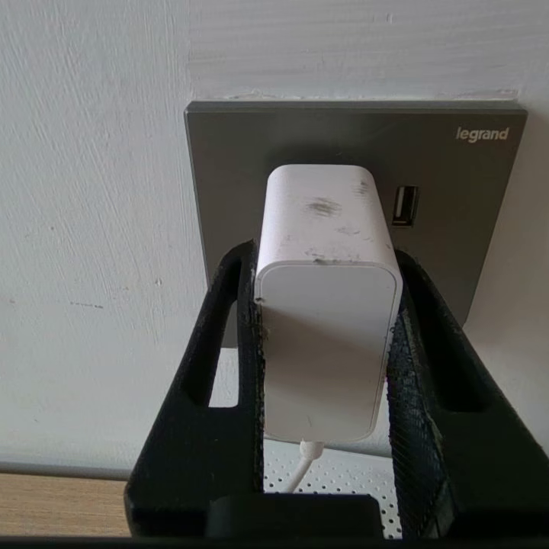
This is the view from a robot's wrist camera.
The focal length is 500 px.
1. Suppose each object is pasted where the other one was. Is the dark grey wall socket now to the right or left of the white adapter?
left
2. Which way would a fan aimed from the white adapter at the dark grey wall socket push the air, left or right as seen by the camera?
right
